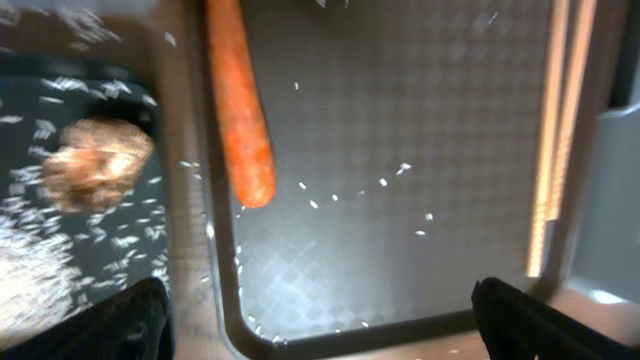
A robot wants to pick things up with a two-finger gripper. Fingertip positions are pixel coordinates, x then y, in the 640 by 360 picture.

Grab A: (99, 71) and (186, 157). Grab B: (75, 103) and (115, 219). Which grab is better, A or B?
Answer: B

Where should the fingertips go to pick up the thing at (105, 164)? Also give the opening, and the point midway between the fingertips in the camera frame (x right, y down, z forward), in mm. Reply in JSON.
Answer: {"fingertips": [[49, 125], [151, 195]], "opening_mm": 65, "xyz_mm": [-129, -11, 189]}

